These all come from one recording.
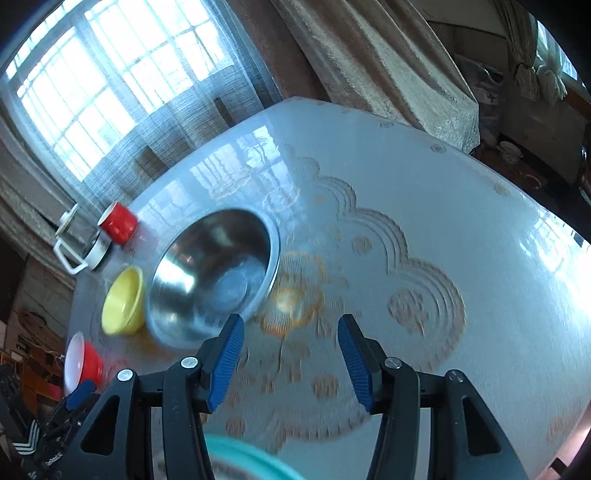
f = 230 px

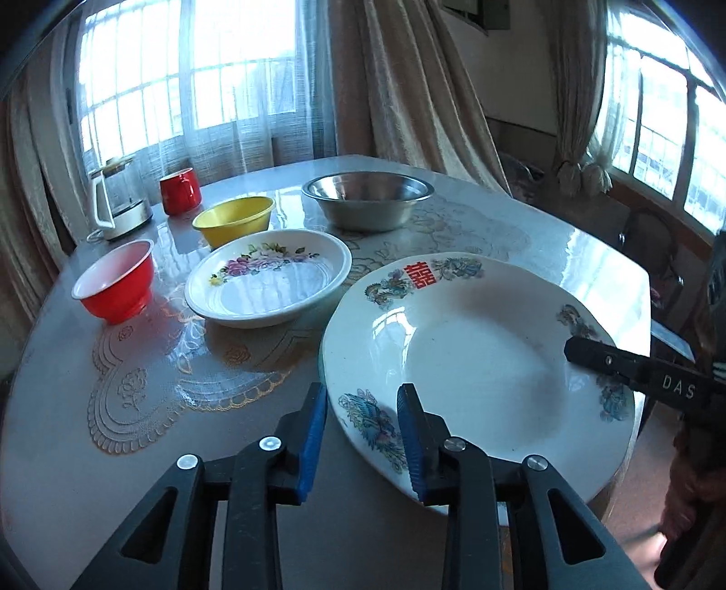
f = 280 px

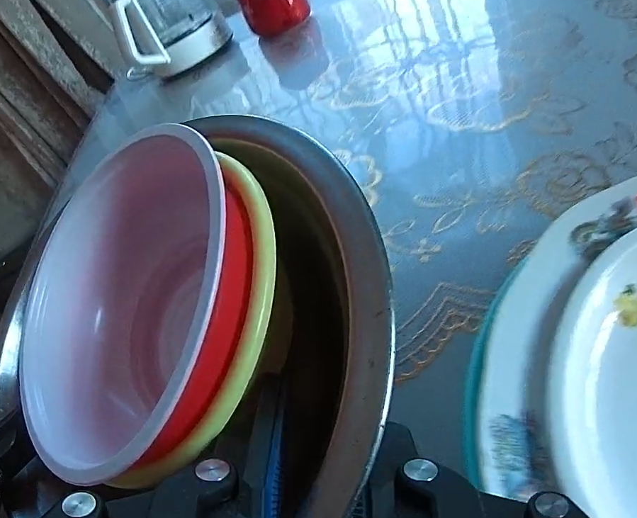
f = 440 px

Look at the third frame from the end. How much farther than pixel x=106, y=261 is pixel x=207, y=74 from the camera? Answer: 194 mm
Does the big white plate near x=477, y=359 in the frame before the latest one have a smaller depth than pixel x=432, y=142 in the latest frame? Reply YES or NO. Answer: YES
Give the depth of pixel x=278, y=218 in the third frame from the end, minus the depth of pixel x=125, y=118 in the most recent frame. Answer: -271 mm
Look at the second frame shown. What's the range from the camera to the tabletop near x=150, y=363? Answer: 182 mm
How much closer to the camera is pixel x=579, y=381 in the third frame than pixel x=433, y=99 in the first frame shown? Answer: 561 mm
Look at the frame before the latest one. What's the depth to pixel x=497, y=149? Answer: 1869 mm
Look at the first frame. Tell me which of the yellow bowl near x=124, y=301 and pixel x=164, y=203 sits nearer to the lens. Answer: The yellow bowl near x=124, y=301
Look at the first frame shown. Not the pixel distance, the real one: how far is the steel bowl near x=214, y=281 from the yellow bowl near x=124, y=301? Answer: 200 mm
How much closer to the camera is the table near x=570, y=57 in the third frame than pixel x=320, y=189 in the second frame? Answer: 68 mm
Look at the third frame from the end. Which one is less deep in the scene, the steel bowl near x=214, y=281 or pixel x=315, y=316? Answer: Pixel x=315, y=316
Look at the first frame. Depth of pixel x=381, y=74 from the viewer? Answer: 565 mm
